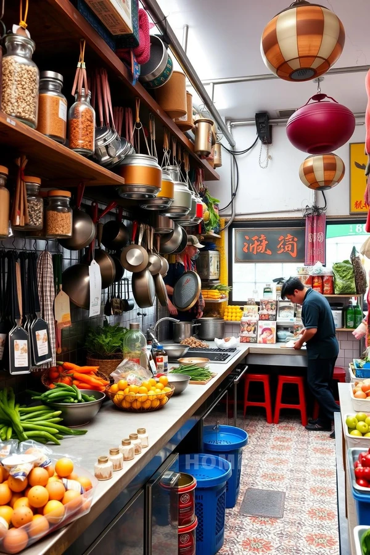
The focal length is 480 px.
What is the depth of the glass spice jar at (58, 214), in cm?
234.0
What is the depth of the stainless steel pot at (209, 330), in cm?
595.3
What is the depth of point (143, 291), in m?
3.564
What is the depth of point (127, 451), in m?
1.922
